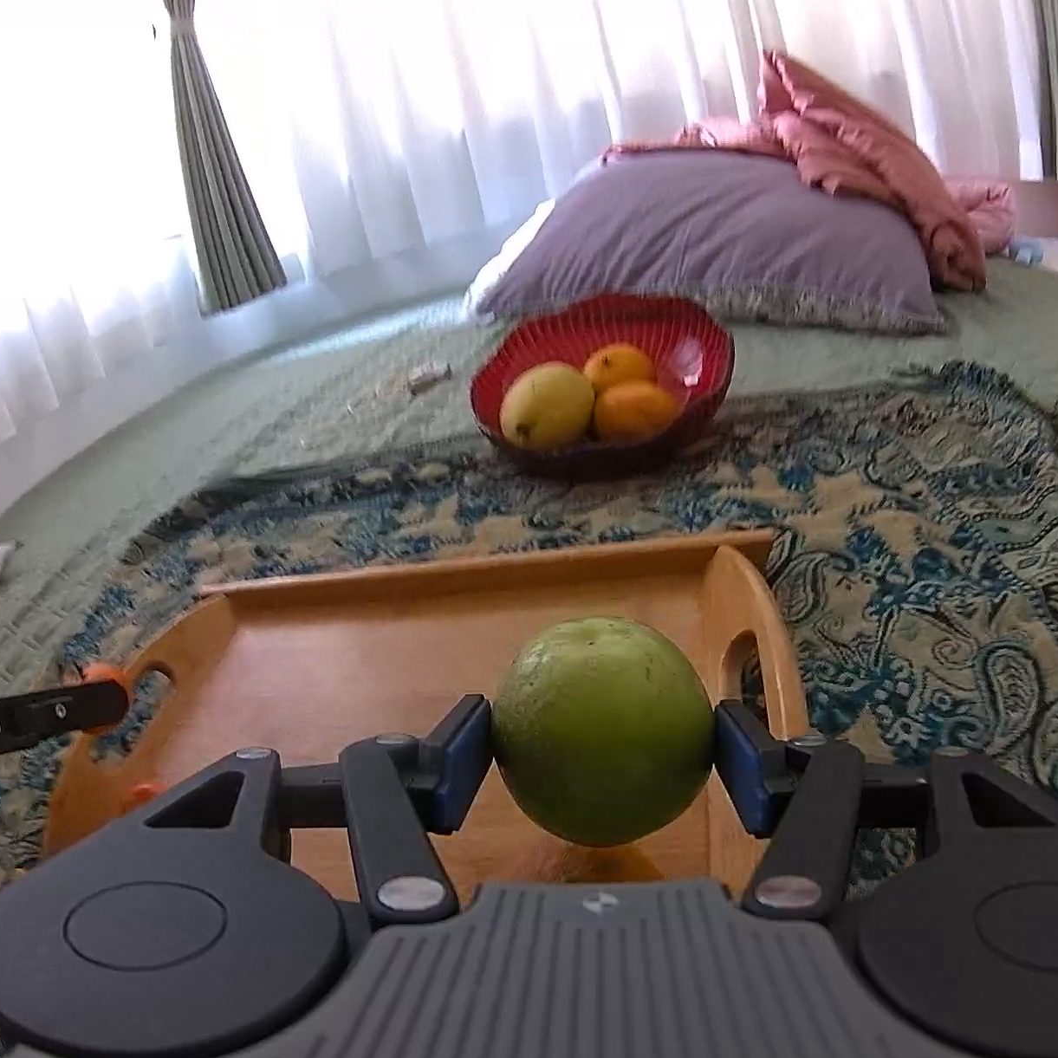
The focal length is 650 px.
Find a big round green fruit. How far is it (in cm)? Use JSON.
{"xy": [603, 730], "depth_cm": 11.7}
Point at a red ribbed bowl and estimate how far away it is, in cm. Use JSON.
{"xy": [698, 343], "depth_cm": 51.2}
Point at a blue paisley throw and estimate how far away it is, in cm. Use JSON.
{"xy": [1002, 564], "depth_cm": 29.2}
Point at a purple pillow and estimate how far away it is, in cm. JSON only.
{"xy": [724, 235], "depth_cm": 74.8}
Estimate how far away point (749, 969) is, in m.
0.05
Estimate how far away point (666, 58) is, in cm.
113.4
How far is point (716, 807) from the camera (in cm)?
21.5
